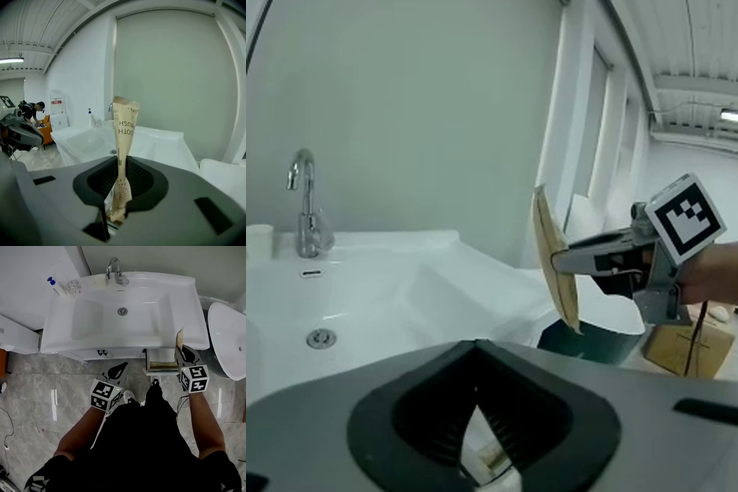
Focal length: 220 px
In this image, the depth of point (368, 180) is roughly 69.9 cm.
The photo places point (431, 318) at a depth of 55.0 cm.
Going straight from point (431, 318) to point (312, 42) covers 90.3 cm.
